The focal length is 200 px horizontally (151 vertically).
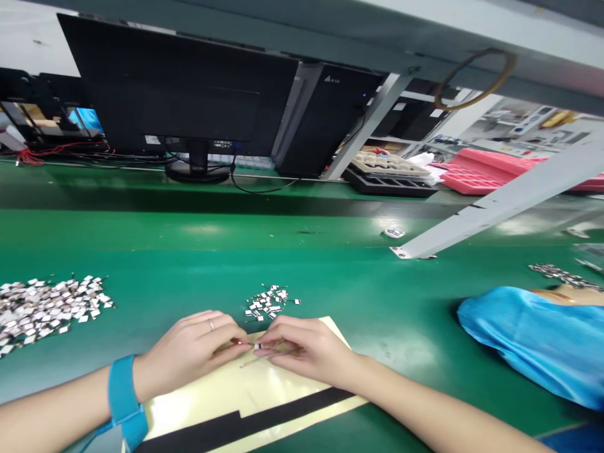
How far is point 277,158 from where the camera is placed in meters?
0.700

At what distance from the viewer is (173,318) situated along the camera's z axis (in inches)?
8.55

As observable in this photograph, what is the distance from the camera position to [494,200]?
41.8 cm

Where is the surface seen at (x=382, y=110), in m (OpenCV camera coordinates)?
(0.191, -0.395, 0.596)

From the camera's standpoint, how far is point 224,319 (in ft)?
0.641

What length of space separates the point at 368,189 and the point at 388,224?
19.8 centimetres

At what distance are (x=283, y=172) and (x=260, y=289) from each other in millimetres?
548

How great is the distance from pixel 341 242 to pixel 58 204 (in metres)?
0.854

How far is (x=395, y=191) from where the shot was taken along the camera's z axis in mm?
783

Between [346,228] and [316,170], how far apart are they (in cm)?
33.0

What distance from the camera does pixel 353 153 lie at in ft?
2.289

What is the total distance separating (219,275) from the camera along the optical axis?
0.974ft

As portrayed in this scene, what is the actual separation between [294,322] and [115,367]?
7.35 inches

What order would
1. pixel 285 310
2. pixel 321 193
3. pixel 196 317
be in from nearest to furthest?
1. pixel 196 317
2. pixel 285 310
3. pixel 321 193

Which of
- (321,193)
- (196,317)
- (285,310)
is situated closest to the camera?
(196,317)

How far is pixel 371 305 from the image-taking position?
360 millimetres

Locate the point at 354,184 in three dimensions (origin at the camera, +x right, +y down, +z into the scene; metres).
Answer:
(0.164, -0.193, 0.766)

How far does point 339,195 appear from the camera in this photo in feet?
2.381

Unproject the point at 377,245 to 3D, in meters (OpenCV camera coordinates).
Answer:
(0.161, 0.059, 0.518)

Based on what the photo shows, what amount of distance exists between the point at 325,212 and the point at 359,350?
460 mm

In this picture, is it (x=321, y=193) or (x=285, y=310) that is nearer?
(x=285, y=310)
